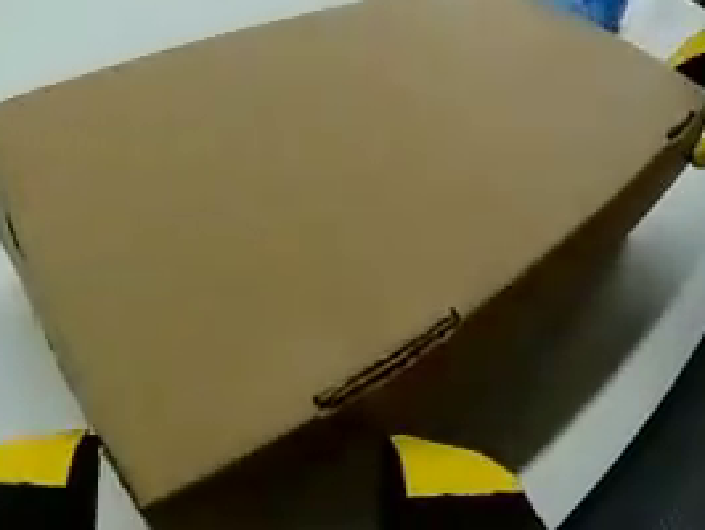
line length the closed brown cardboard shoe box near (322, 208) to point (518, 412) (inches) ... 5.7
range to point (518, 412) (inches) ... 9.0
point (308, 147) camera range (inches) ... 5.9
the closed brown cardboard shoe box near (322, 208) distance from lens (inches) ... 5.3
